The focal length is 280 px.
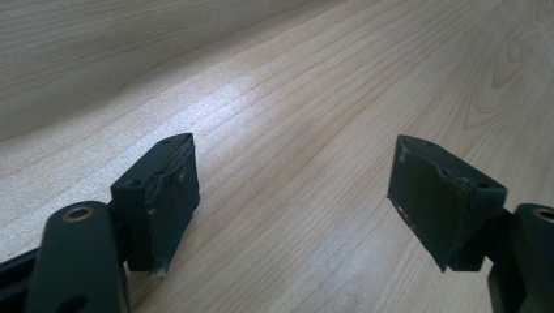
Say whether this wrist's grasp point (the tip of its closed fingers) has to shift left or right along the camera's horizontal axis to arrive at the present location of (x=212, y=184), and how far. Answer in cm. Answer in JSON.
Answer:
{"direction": "left", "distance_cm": 3.1}

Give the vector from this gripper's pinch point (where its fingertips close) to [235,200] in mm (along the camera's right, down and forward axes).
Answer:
(-22, 23, 11)

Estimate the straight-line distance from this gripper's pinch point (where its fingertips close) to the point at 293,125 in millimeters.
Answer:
37

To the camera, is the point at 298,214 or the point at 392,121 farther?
the point at 392,121

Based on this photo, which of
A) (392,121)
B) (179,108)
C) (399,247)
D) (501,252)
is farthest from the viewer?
(392,121)

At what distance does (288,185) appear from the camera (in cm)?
13.0

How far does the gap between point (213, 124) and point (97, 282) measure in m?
0.085

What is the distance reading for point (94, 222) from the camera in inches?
2.47

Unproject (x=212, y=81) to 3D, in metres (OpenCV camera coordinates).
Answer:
(-0.030, -0.035, 0.133)

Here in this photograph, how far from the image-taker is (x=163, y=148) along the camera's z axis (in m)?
0.084

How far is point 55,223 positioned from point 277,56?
12.5 centimetres

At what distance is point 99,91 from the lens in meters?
0.112

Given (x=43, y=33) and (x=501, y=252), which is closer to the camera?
(x=501, y=252)

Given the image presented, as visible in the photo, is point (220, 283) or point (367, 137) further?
point (367, 137)

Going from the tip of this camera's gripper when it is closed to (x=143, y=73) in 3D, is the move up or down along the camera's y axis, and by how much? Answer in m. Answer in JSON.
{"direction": "up", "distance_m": 0.031}

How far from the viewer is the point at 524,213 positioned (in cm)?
6.5

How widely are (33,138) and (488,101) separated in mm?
286

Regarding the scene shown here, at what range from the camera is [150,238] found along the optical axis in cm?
6.9

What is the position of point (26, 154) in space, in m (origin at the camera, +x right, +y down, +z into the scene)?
(-0.085, -0.001, 0.096)

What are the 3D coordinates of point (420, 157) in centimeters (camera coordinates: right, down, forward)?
(4.2, 0.0, 8.2)

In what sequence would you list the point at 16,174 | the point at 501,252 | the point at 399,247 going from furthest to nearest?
1. the point at 399,247
2. the point at 16,174
3. the point at 501,252

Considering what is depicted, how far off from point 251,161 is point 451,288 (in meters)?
0.124

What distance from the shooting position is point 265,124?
0.448 feet

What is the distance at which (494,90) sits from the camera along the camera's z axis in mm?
235

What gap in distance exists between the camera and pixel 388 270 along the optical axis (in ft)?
0.444

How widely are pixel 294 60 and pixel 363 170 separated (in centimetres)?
7.1

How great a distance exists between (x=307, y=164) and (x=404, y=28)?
0.150 m
